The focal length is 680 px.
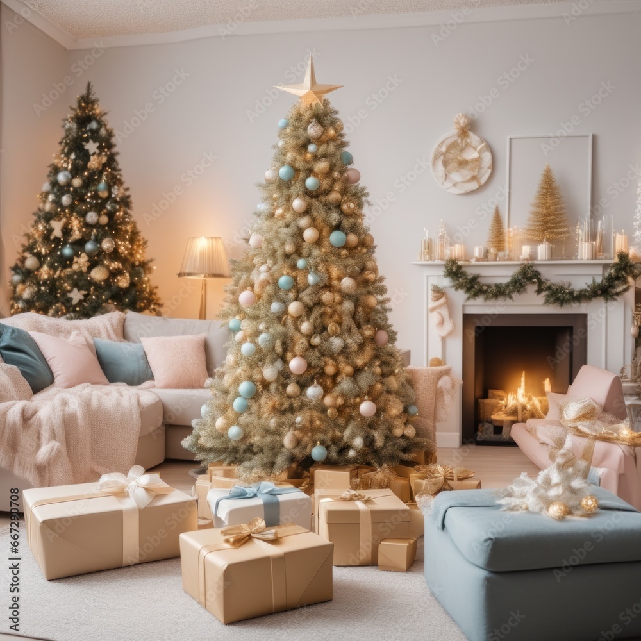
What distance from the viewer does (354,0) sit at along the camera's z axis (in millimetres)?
5289

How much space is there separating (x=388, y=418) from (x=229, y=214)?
2907mm

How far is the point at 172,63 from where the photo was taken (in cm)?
587

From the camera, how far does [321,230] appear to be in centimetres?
347

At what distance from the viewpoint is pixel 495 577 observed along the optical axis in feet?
6.37

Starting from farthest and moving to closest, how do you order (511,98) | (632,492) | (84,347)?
1. (511,98)
2. (84,347)
3. (632,492)

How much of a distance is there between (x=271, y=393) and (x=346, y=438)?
435 millimetres

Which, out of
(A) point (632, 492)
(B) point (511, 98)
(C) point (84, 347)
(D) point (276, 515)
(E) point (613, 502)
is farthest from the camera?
(B) point (511, 98)

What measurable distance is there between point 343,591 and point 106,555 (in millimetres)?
904

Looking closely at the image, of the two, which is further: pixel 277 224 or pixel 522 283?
pixel 522 283

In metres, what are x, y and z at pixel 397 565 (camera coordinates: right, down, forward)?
(0.30, 0.95, 2.64)

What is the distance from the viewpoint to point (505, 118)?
5297 millimetres

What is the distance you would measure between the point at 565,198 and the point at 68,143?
3862 millimetres

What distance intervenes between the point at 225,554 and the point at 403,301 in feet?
11.5

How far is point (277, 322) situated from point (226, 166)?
2.76 m

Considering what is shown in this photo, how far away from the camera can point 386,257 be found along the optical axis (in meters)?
5.50

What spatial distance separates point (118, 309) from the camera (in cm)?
540

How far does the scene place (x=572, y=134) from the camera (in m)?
5.20

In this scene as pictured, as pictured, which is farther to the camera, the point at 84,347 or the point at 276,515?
the point at 84,347

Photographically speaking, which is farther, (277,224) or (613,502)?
(277,224)

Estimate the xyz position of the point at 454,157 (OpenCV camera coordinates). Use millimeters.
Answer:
(1051, -1276, 5344)

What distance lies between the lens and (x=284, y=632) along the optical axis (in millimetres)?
2119

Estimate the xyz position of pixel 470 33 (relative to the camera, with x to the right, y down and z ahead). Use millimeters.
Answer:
(1173, -2244, 5332)
